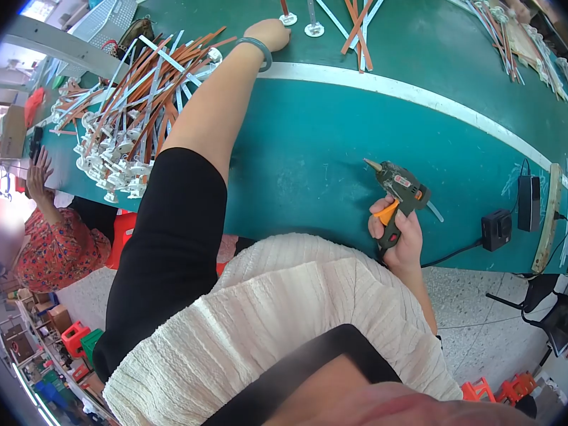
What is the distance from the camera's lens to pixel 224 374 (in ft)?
0.364

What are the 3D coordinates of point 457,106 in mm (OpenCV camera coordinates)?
(349, -216, 296)

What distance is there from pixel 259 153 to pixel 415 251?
12.11 inches

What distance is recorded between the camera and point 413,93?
31.0 cm

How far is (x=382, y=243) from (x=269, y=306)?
0.216 meters

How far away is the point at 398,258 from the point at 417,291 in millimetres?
74

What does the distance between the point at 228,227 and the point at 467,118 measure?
0.547 metres

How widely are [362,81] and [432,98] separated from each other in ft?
0.483

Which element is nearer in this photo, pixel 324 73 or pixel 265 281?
pixel 265 281

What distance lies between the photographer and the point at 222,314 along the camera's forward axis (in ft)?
0.441

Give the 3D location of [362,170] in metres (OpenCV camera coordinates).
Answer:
(0.133, -0.073, 0.350)

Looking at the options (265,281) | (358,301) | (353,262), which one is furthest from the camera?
(353,262)

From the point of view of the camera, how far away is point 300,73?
340 mm

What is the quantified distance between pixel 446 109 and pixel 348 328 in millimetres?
422

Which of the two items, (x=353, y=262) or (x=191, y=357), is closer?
(x=191, y=357)

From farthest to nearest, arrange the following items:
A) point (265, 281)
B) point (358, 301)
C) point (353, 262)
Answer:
point (353, 262) → point (358, 301) → point (265, 281)

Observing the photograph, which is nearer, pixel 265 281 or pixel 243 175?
pixel 265 281

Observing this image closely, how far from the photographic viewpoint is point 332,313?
0.201m

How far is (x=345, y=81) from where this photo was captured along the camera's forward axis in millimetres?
331

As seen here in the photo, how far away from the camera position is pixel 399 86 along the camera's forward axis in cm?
31.3

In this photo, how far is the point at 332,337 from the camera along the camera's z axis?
0.179m

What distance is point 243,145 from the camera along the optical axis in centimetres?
38.6

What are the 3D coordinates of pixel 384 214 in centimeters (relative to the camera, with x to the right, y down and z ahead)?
(14.2, 0.3, 28.8)
